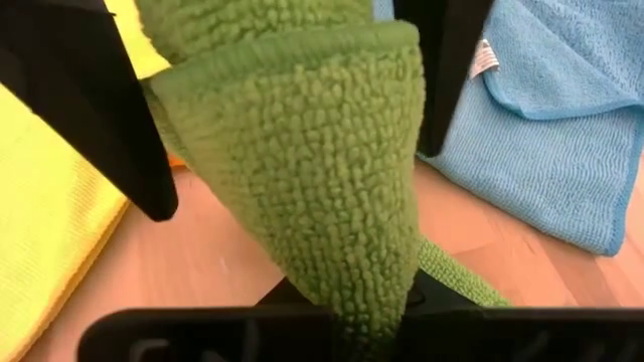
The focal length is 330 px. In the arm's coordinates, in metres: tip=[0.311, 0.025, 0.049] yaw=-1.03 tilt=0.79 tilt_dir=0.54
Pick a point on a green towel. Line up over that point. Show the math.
Green towel: pixel (346, 272)
Going straight down, the gripper lands at: (354, 238)
Gap right in the image ≈ -0.006 m
Gap up in the image ≈ -0.018 m
Image right, in the arm's axes = (cos(yaw), sin(yaw)) = (cos(-1.03), sin(-1.03)) = (0.515, -0.857)
Image up, in the arm's axes = (-sin(yaw), cos(yaw)) = (0.857, 0.515)
Move = gap right × image right + gap up × image up = -0.006 × (0.515, -0.857) + (-0.018) × (0.857, 0.515) = (-0.019, -0.004) m
Target = tip + move = (0.311, 0.025) + (-0.019, -0.004) = (0.292, 0.021) m
Length of the move = √((-0.019)² + (-0.004)²) = 0.019 m
Already lined up (within 0.02 m)? 0.019 < 0.02, so yes
